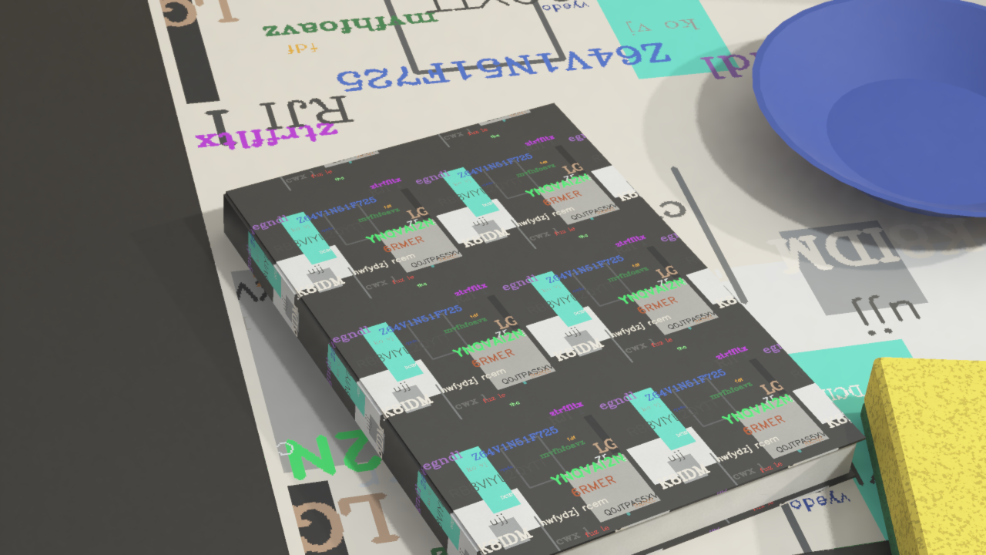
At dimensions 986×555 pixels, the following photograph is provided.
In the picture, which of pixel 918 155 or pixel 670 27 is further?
pixel 670 27

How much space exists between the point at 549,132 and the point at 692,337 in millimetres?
121

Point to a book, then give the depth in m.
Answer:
(535, 344), 0.717 m

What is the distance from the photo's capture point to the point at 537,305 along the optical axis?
73.2 cm

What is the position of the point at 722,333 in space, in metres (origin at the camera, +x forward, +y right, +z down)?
(0.728, 0.078, 0.019)

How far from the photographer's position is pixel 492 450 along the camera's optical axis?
2.221ft

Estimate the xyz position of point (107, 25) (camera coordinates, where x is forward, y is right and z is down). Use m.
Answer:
(0.875, -0.158, -0.103)

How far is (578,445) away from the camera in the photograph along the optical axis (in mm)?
682

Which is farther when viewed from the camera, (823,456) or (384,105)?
(384,105)

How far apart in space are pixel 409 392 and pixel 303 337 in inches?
2.22

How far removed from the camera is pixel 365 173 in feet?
2.56

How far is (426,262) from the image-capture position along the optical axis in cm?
74.5

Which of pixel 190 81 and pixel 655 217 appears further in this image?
pixel 190 81

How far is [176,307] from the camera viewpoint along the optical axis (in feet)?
2.45

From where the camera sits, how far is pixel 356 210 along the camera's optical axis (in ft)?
2.51

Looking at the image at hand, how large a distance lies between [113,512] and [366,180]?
17.0 centimetres

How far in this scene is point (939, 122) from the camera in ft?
2.81

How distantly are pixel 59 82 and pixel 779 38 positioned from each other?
287 millimetres
